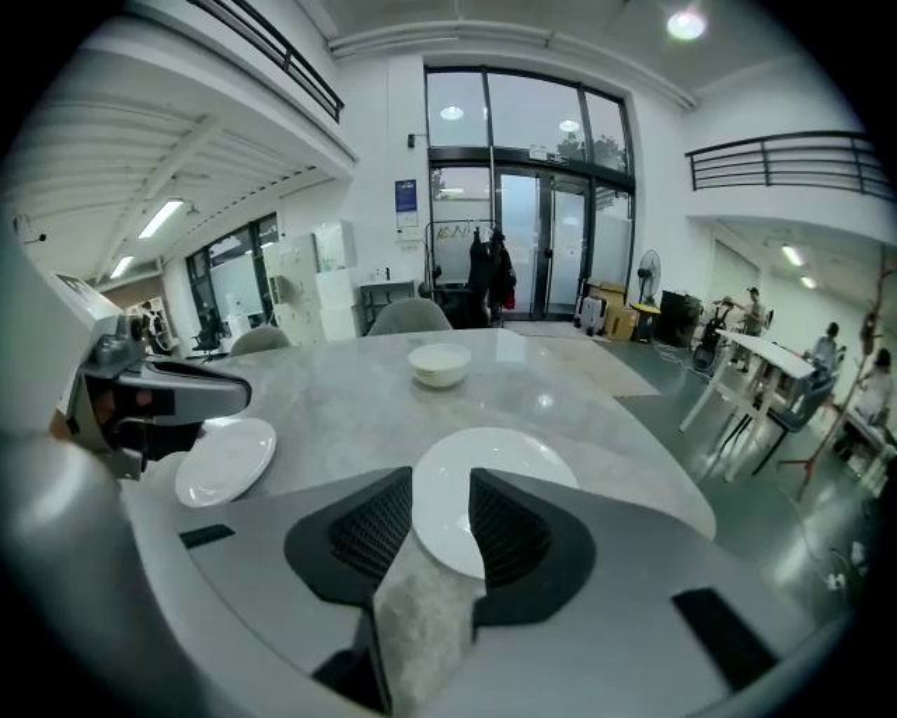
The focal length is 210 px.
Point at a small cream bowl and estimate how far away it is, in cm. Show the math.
Location: (437, 365)
Edges: (411, 366), (467, 366)
Size in pixels = 467 - 411 = 56 px
Physical size ≈ 8.3 cm
Depth = focal length * physical size / size in pixels = 210 * 8.3 / 56 = 31.1 cm
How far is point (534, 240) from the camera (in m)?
2.832
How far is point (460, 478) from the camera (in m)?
0.185
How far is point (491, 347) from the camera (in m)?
0.493
